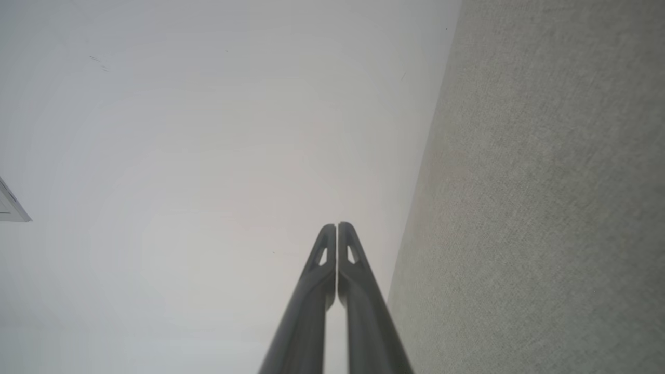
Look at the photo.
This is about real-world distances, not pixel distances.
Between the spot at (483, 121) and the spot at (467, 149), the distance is 0.035 m.
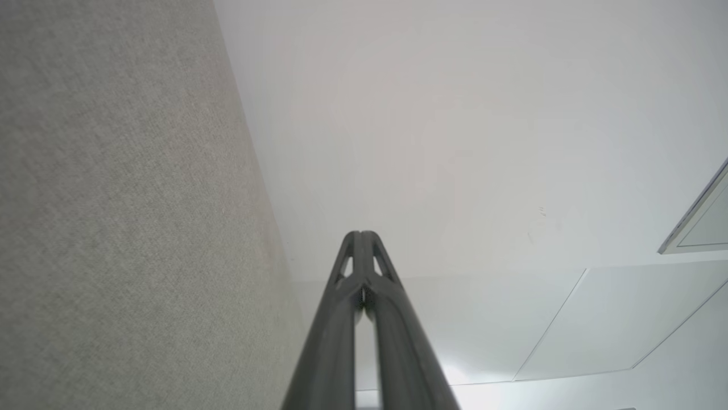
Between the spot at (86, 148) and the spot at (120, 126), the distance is 0.024 m.
